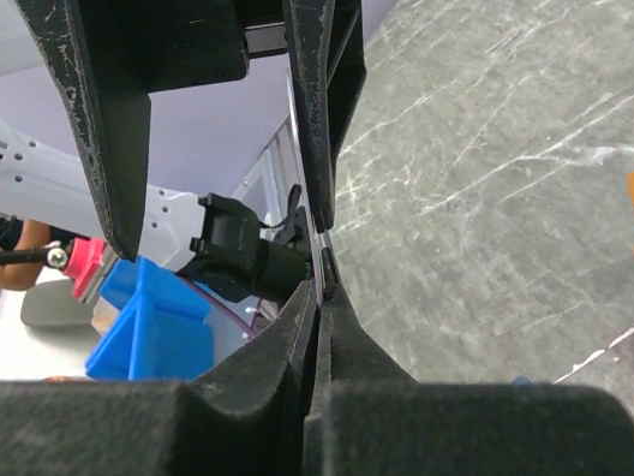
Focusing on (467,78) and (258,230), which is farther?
(258,230)

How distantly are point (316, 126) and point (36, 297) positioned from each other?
3.005 m

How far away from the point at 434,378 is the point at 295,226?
0.287 metres

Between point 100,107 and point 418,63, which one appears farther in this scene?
point 418,63

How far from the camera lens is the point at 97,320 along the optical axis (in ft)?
3.483

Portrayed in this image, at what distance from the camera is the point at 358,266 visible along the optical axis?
528mm

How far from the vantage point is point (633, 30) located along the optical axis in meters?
0.354

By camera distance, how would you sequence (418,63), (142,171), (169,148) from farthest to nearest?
(169,148) > (418,63) > (142,171)

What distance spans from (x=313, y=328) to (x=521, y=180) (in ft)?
1.093

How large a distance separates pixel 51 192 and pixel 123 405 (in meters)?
0.445

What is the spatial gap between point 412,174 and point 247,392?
1.487 feet

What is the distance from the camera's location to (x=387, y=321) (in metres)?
0.467

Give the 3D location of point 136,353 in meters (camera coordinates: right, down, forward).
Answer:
(-0.217, 0.139, 0.641)

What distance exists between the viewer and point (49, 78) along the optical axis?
685 mm

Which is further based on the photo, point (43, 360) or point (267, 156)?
point (43, 360)

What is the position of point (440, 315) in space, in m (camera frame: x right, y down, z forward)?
(0.100, 0.062, 0.417)

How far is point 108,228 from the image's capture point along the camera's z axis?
0.138 meters

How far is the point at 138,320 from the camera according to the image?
675 millimetres

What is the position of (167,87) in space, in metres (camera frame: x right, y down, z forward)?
(-0.055, -0.055, 0.193)

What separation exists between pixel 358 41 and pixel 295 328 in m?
0.120

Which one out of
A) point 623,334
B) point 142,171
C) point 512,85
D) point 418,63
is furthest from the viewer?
point 418,63

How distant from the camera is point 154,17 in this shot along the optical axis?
6.77 inches

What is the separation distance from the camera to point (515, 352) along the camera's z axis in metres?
0.350
